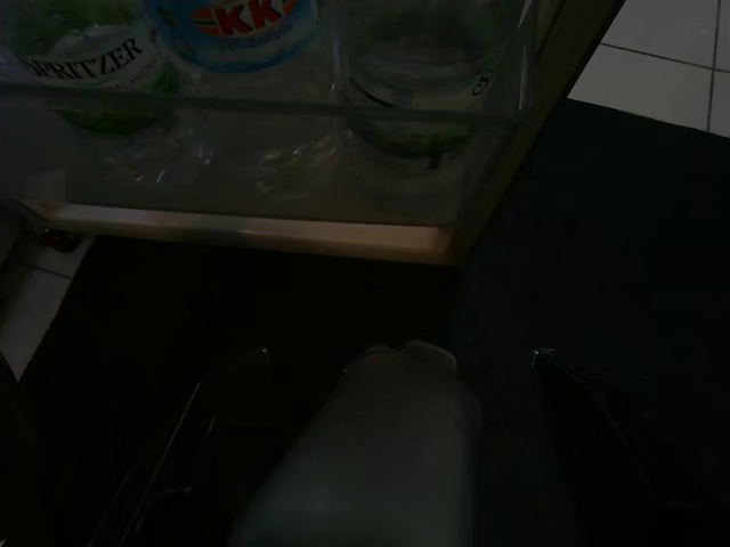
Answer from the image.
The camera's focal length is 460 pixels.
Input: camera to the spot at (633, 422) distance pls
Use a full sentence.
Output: Relative to the camera, the spot at (633, 422) sits at a depth of 7.8 cm.
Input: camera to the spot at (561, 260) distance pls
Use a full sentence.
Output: Relative to the camera, the spot at (561, 260) sits at a depth of 46.5 cm.
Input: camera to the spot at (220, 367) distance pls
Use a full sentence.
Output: Relative to the camera, the spot at (220, 367) sits at a depth of 9.3 cm.
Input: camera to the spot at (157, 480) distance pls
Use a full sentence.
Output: Relative to the camera, the spot at (157, 480) sits at a depth of 6.7 cm.
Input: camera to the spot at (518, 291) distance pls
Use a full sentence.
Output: Relative to the camera, the spot at (518, 291) sits at a depth of 45.3 cm.
